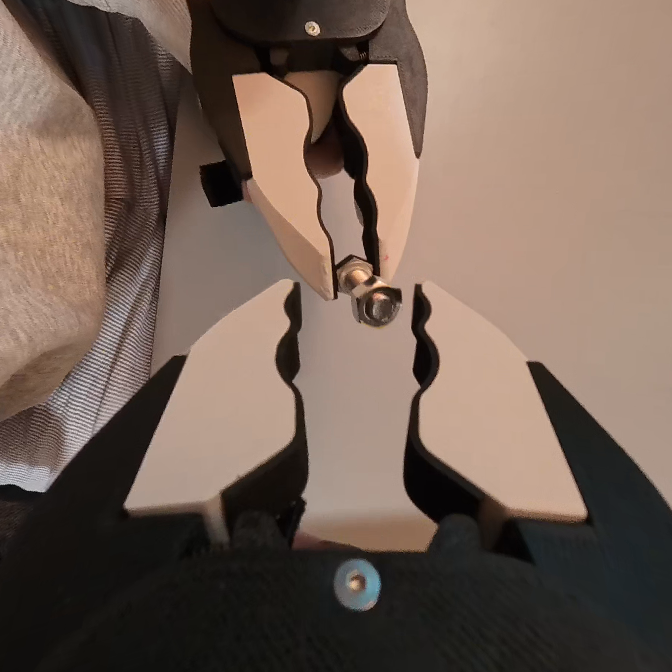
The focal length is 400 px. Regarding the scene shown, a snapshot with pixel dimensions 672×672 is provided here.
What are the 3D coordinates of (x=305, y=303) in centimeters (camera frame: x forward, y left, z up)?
(28.3, 2.0, 2.4)

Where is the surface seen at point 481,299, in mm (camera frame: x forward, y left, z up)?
(303, -115, 30)

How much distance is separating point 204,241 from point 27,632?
0.244m

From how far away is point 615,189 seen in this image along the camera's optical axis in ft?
1.041

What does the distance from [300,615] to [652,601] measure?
4.7 centimetres

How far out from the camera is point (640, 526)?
0.201ft

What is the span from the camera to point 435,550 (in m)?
0.059

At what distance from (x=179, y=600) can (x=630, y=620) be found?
0.057m

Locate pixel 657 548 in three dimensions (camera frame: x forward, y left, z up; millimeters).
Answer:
(58, -48, -31)

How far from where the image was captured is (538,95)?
0.303 meters

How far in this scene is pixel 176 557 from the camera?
6.0 cm

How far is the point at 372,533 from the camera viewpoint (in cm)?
29.7

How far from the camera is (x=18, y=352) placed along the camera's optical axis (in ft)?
0.636

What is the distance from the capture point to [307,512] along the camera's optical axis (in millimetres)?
289

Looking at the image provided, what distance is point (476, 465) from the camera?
7.1 cm

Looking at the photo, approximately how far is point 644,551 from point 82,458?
0.298 ft
